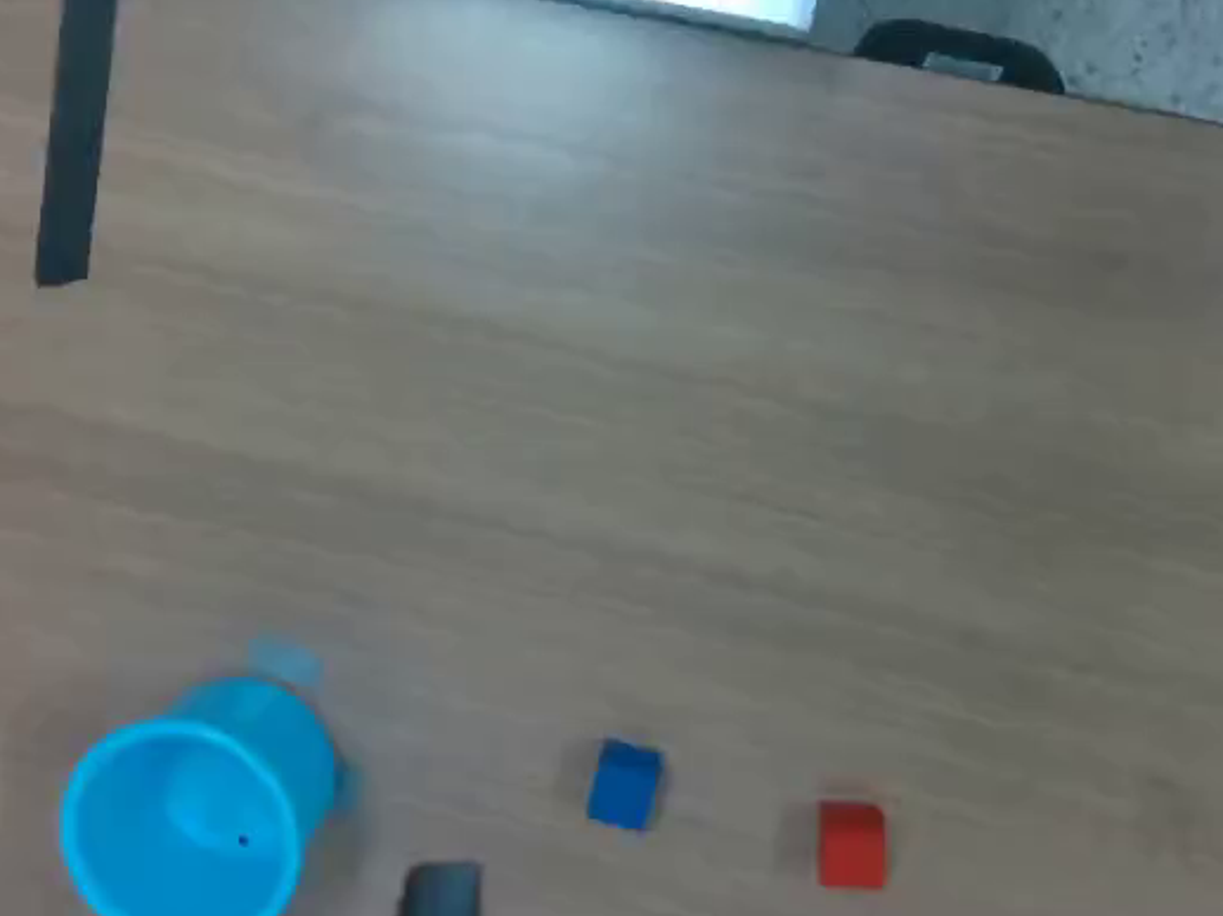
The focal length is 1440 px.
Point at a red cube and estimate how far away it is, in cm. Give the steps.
Position in the image: (852, 829)
Edges: (852, 803), (852, 886)
Apparent span = 886 - 803 = 83 px
True span ~ 3.3 cm
Depth = focal length * true span / apparent span = 1440 * 3.3 / 83 = 57.3 cm
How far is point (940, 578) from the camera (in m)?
0.591
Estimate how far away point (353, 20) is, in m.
0.581
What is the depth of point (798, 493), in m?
0.592
